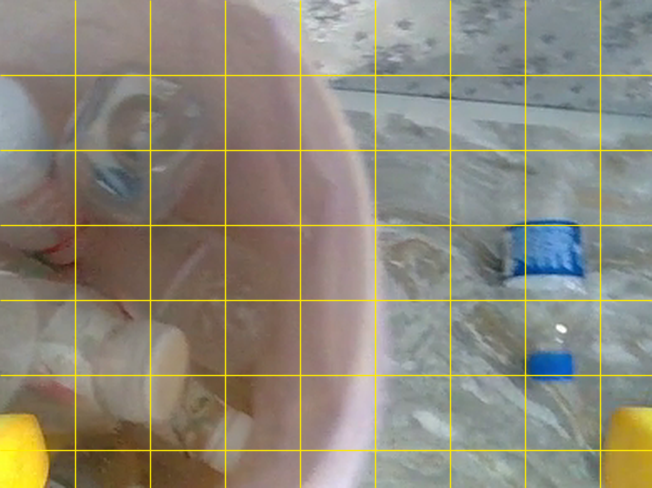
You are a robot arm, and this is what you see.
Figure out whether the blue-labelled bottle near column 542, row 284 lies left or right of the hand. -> For alignment with the blue-labelled bottle near column 542, row 284, the direction of travel is right.
